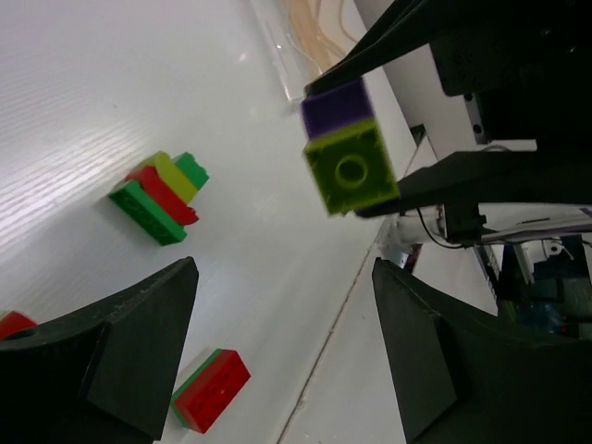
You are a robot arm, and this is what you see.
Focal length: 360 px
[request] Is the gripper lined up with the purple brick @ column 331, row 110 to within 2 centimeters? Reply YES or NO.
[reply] NO.
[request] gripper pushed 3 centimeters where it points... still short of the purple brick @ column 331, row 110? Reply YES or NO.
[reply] YES.
